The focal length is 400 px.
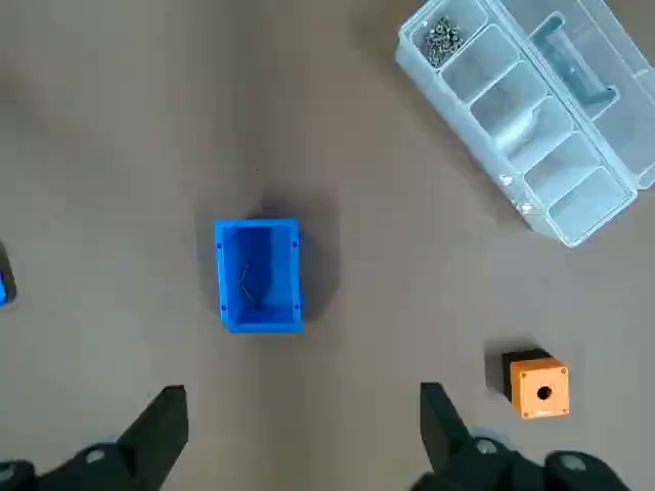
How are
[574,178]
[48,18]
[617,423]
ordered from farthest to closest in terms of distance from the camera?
1. [617,423]
2. [48,18]
3. [574,178]

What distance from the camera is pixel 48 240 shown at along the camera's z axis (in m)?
0.625

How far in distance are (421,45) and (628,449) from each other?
73.0cm

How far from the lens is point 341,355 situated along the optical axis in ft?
2.112

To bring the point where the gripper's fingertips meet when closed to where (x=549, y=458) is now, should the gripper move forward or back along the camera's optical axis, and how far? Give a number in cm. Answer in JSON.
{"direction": "back", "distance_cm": 6.1}

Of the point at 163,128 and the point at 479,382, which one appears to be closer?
the point at 163,128

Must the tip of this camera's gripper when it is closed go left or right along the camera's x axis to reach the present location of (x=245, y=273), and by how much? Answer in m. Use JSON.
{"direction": "left", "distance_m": 0.123}

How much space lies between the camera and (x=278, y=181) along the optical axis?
1.976ft

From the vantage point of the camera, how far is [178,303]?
2.088 ft

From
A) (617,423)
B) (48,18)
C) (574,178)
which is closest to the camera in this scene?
(574,178)

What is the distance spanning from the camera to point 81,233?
0.622m

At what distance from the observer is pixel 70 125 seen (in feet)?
1.956

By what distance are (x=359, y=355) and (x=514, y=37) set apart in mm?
493

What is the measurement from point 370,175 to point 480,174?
6.46 inches

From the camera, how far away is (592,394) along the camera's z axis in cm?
64.4

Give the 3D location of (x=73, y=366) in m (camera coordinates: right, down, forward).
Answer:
(-0.428, 0.200, 0.658)

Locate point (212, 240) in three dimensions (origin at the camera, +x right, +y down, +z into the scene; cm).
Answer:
(-18.2, -1.0, 61.9)

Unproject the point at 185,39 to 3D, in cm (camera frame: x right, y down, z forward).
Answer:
(-20.8, -30.3, 57.3)

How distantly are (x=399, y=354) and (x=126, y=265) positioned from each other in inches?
18.14

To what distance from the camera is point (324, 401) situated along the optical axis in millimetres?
657

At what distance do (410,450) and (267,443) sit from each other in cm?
24.3

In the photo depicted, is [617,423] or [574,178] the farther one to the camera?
[617,423]

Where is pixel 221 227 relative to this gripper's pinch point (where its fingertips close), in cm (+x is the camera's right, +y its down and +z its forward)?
(-13.6, -8.1, 38.0)

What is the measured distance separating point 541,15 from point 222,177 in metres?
0.510

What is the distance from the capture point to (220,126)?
591 millimetres

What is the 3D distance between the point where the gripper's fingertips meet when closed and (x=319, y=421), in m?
0.561
